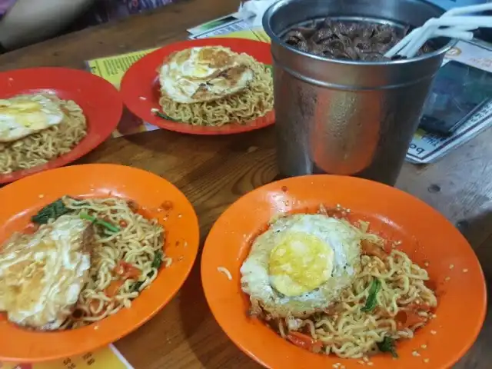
(1) Quick check: width of the fried egg located at [300, 264]? I need it in centimeters. No need to be exact.
Solution: 10 centimetres
(2) What's the distance from my viewpoint to the fried egg located at [300, 264]? I need it in centimeters. No need to be exact.
Solution: 55 centimetres
(3) What is the distance between the camera and the tomato piece located at [304, 341]? I need it in centimeters. No need to be exact.
Solution: 52 centimetres
